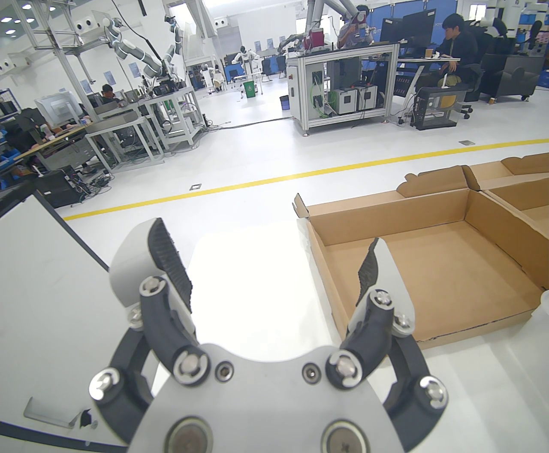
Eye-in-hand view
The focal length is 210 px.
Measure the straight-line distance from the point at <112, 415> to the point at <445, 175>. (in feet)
About 1.9 ft, straight-line.

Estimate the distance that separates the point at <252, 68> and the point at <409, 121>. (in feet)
Somewhere around 17.8 ft.

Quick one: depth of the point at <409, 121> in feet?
The depth is 9.0 ft.

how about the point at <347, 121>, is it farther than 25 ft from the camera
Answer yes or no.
No

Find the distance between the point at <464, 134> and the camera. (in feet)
Looks like 7.2 ft.

